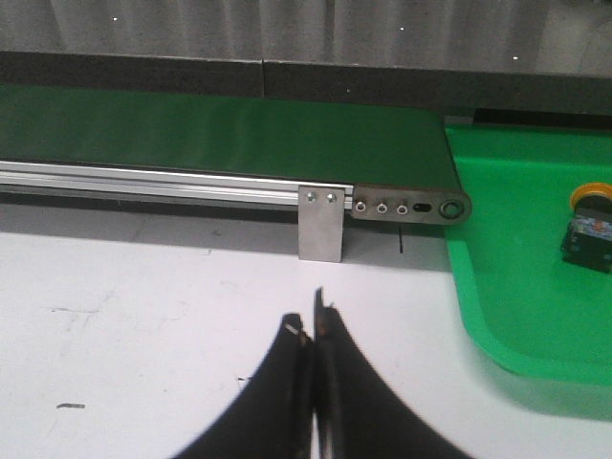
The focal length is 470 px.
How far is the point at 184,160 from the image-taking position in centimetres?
36.0

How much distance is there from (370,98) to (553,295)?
262 mm

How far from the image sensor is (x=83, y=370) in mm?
288

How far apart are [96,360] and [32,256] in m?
0.131

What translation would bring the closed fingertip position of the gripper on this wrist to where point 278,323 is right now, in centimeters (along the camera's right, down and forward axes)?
(-2.0, 3.9, 20.3)

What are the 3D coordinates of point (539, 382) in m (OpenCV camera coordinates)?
(0.140, 0.097, 0.281)

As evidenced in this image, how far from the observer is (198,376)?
28.5cm

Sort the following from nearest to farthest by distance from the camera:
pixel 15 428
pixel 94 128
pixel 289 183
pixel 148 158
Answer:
pixel 15 428 < pixel 289 183 < pixel 148 158 < pixel 94 128

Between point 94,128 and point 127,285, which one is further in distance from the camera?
point 94,128

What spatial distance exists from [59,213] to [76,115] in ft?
0.293

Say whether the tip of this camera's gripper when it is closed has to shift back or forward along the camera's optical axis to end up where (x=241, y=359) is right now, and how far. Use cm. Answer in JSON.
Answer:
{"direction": "forward", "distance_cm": 17.9}

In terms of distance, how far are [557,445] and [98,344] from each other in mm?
273

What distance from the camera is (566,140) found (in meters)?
0.495

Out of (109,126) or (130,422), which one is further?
(109,126)

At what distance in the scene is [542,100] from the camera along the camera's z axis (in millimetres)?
476

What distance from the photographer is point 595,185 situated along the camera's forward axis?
39.9 centimetres

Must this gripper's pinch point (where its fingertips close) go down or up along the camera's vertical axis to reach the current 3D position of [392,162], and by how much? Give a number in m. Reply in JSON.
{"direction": "up", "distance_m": 0.075}

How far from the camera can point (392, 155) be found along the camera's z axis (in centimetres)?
37.0

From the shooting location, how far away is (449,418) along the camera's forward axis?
0.263 meters

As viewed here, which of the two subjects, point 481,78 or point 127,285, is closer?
point 127,285

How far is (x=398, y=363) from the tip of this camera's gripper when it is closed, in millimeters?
194

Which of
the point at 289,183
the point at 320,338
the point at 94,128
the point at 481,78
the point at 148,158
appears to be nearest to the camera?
the point at 320,338

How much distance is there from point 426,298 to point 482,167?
0.225m

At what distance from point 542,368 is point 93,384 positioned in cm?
25.3

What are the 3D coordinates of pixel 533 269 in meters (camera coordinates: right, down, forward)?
(0.178, 0.039, 0.366)

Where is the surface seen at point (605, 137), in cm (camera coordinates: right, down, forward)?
(31.3, -8.4, 49.1)

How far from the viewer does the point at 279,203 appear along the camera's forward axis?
34.7 cm
